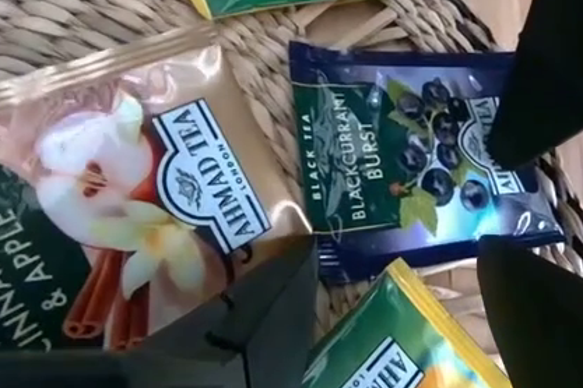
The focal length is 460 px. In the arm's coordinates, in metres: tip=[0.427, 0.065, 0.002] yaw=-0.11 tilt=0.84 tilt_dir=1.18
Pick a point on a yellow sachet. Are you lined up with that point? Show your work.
Yellow sachet: pixel (394, 356)
Going straight down, the gripper lands at: (400, 256)
Offset right in the picture ≈ -0.003 m
Offset up in the picture ≈ -0.024 m
Picture right, in the arm's axes = (cos(yaw), sin(yaw)) = (cos(-0.11), sin(-0.11)) = (0.994, -0.110)
Picture up, in the arm's axes = (-sin(yaw), cos(yaw)) = (0.110, 0.994)
Move = offset right * picture right + offset up * picture up = -0.003 * (0.994, -0.110) + (-0.024) * (0.110, 0.994) = (-0.006, -0.024) m
Goal = tip + move = (0.427, 0.065) + (-0.006, -0.024) = (0.421, 0.041) m
Length of the move = sqrt((-0.006)^2 + (-0.024)^2) = 0.025 m
Lined up (within 0.02 m)? 0.025 >= 0.02, so no
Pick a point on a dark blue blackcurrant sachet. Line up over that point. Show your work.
Dark blue blackcurrant sachet: pixel (394, 152)
Going straight down, the gripper lands at: (400, 256)
Offset right in the picture ≈ -0.002 m
Offset up in the picture ≈ 0.027 m
Picture right, in the arm's axes = (cos(yaw), sin(yaw)) = (cos(-0.11), sin(-0.11)) = (0.994, -0.110)
Picture up, in the arm's axes = (-sin(yaw), cos(yaw)) = (0.110, 0.994)
Move = offset right * picture right + offset up * picture up = -0.002 * (0.994, -0.110) + 0.027 * (0.110, 0.994) = (0.001, 0.027) m
Goal = tip + move = (0.427, 0.065) + (0.001, 0.027) = (0.428, 0.092) m
Length of the move = sqrt(0.001^2 + 0.027^2) = 0.027 m
Lined up to begin with (within 0.02 m)? 0.027 >= 0.02, so no
